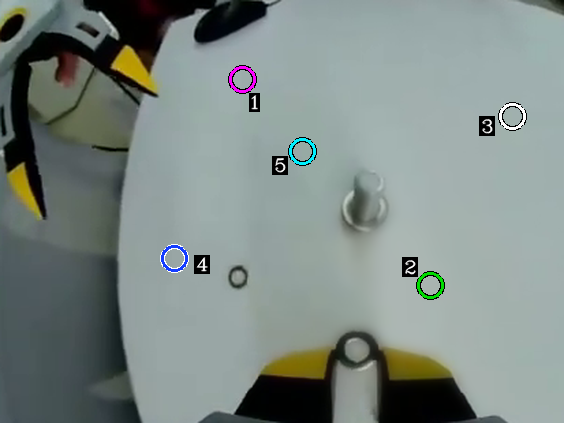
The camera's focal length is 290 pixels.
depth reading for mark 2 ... 200 mm
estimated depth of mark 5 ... 263 mm
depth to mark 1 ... 314 mm
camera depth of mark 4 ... 253 mm
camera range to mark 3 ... 235 mm
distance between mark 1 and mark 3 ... 315 mm
